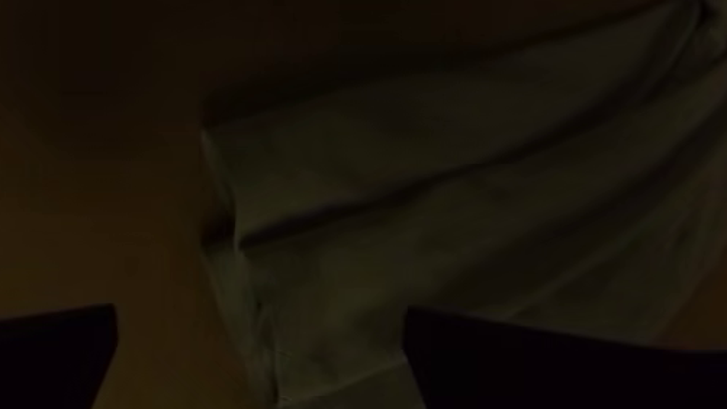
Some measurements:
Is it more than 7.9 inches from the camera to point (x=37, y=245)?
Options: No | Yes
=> No
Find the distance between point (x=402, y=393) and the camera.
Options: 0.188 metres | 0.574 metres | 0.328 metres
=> 0.188 metres
